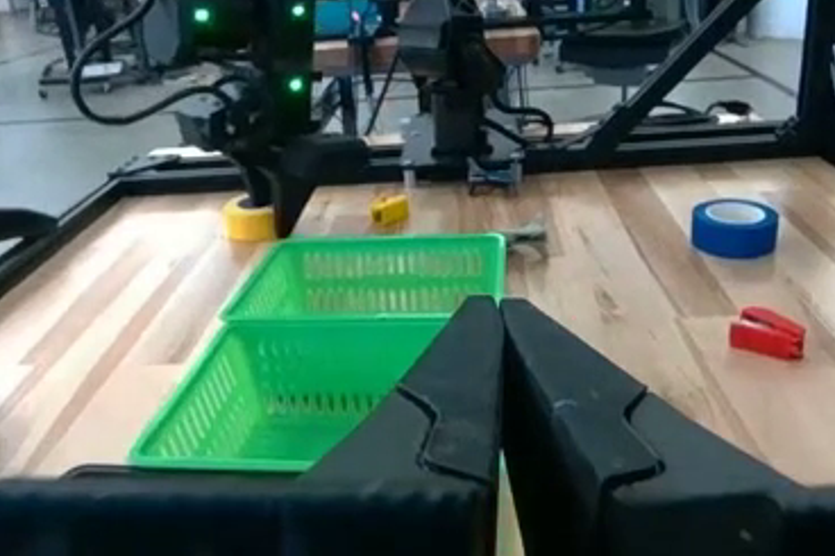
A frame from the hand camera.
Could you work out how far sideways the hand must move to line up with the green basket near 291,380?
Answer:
Roughly 9.1 cm to the left for the green basket near 291,380.
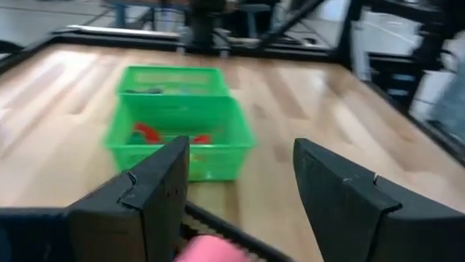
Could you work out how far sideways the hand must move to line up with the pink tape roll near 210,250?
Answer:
Roughly 1.5 cm to the left for the pink tape roll near 210,250.
